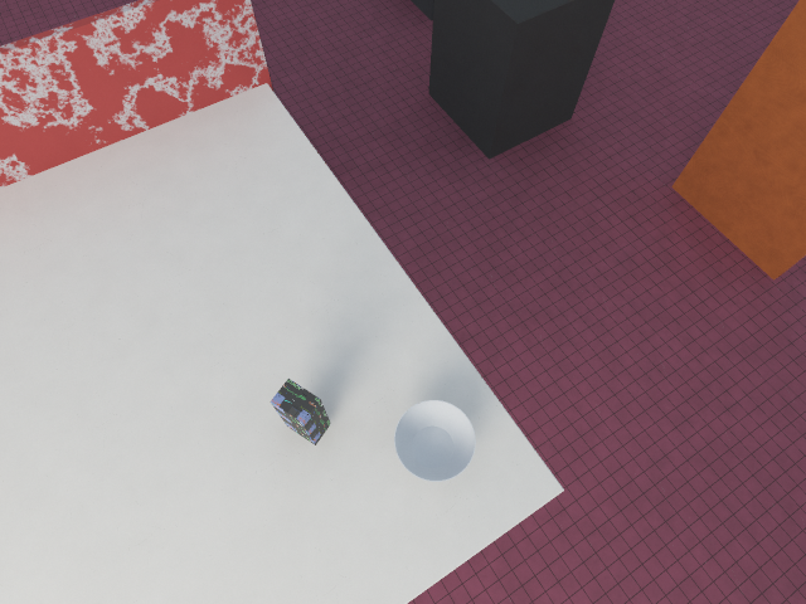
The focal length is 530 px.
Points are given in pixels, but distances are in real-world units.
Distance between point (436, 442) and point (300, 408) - 23.9 centimeters
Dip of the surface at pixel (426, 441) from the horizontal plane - 0°
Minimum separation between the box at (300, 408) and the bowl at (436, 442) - 10.9 centimeters
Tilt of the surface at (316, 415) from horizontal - 89°
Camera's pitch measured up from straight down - 28°
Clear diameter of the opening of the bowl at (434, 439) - 12.2 centimeters
